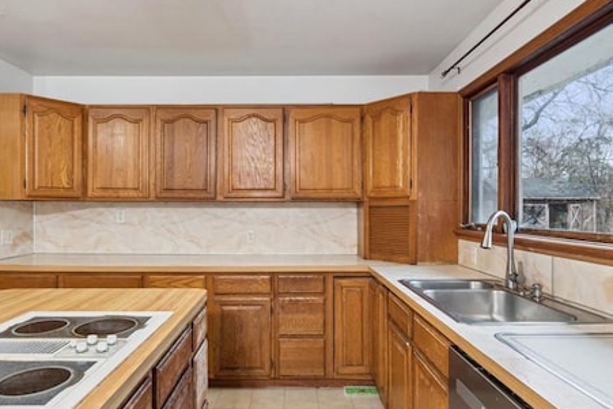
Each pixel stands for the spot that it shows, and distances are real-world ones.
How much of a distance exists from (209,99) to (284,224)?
1269mm

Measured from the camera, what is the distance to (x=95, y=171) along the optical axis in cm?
317

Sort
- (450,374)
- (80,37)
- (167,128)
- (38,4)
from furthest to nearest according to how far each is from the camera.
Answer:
(167,128) > (80,37) > (38,4) > (450,374)

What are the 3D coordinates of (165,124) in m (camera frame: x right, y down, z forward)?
(-1.13, -0.64, 3.20)

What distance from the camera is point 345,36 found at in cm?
274

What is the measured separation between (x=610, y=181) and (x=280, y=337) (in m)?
2.11

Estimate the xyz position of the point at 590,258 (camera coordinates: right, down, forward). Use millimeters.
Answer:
(1081, 210, 1584)

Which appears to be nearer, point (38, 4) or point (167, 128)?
point (38, 4)

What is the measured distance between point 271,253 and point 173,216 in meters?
0.92

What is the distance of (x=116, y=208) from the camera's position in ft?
11.4

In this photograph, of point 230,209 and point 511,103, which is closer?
point 511,103

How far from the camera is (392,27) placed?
264 cm

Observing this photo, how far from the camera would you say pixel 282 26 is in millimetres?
2583

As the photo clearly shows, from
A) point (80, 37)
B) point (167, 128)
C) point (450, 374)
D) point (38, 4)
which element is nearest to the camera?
point (450, 374)

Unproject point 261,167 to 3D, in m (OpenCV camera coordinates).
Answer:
(-0.36, -0.29, 3.22)

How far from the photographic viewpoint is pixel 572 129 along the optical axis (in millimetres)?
1927

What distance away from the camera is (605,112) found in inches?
68.0

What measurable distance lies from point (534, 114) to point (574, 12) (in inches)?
22.9

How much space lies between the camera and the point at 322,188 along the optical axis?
3.22 m

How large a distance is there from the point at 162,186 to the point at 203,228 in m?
0.54

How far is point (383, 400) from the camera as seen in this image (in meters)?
2.48

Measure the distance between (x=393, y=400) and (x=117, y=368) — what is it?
1.70 metres
